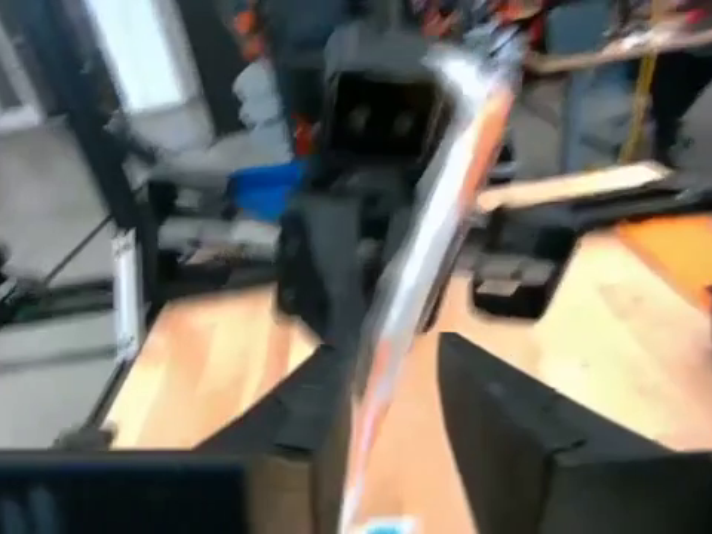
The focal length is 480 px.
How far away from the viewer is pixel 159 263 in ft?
2.007

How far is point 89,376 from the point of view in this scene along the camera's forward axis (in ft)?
5.992

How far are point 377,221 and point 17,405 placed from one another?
2058mm

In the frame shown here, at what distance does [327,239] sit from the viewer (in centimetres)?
17.6

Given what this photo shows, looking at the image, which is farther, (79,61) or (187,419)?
(79,61)

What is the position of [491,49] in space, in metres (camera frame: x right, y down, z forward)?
(0.549, -0.880, 1.948)

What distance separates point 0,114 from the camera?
4.772m

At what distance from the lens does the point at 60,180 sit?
407.9cm

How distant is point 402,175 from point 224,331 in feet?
1.319

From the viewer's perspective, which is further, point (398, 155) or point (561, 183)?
point (561, 183)

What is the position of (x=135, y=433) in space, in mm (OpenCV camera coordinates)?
(-204, 155, 437)

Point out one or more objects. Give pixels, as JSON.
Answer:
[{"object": "toothbrush", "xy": [441, 209]}]

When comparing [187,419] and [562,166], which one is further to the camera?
[562,166]

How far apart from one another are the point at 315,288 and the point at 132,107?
533.7 centimetres

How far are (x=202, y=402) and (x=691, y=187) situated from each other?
25.41 inches

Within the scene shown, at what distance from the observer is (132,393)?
0.484 meters

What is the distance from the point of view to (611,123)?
3.008m

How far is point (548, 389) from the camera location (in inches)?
3.00
